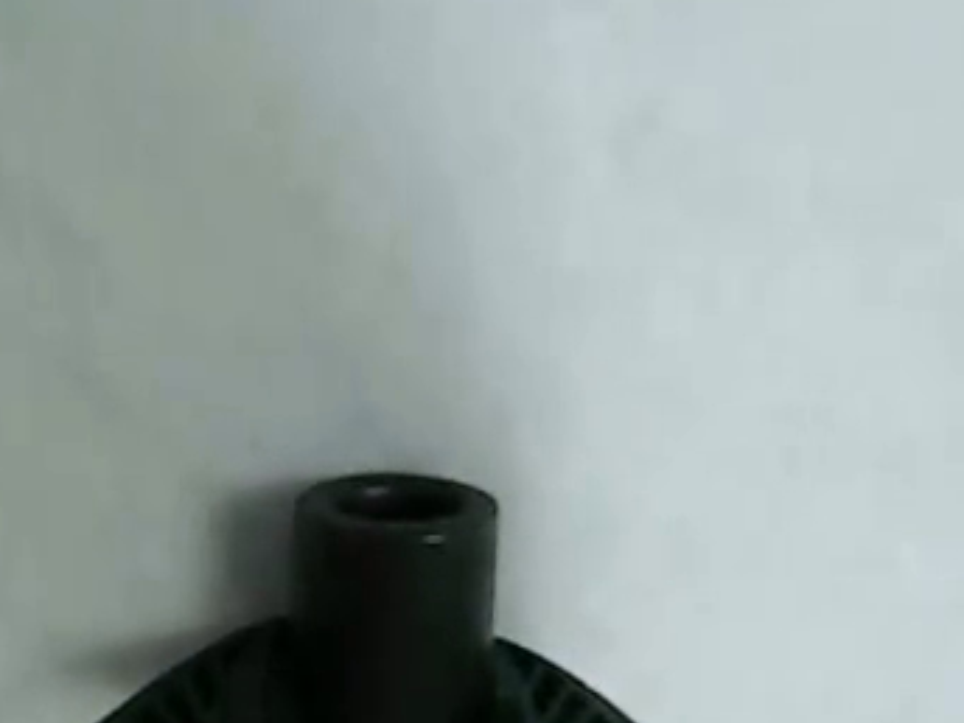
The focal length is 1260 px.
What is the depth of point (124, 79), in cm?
11.7
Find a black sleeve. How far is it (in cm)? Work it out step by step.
Location: (393, 643)
Edges: (296, 680), (489, 686)
Size in pixels = √((489 − 296)² + (686 − 680)²) = 193 px
Actual size ≈ 1.9 cm
Distance = focal length × actual size / size in pixels = 1260 × 1.9 / 193 = 12.4 cm
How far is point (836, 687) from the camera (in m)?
0.145
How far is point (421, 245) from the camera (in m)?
0.123
